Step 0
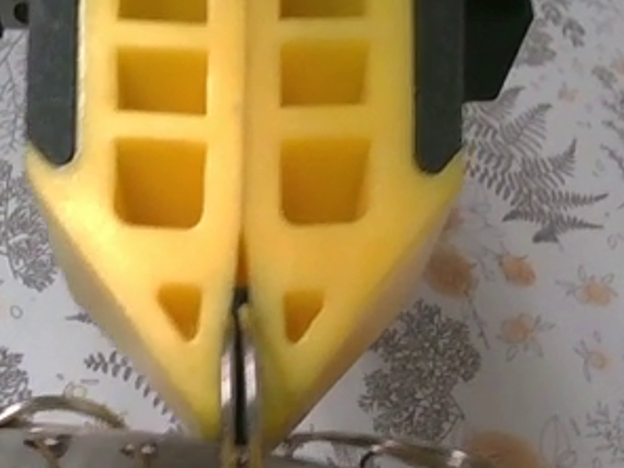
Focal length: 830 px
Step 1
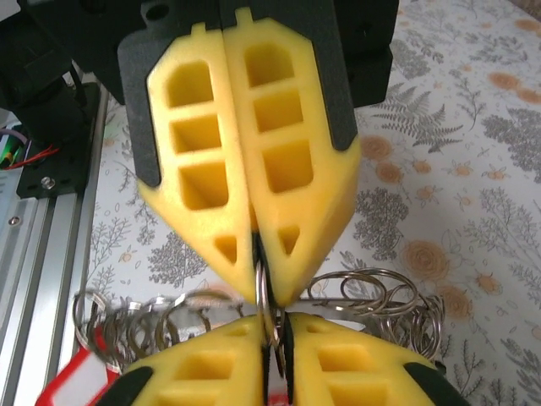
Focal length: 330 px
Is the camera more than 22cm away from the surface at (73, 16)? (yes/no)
no

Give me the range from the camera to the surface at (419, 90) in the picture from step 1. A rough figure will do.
about 45cm

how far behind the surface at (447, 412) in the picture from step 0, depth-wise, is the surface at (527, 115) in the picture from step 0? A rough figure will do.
about 15cm

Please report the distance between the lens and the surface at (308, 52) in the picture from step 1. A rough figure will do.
about 7cm

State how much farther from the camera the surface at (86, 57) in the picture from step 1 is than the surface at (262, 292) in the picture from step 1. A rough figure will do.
about 3cm

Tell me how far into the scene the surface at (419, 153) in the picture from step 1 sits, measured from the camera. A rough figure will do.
about 38cm

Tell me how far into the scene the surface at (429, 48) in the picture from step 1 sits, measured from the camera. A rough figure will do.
about 51cm

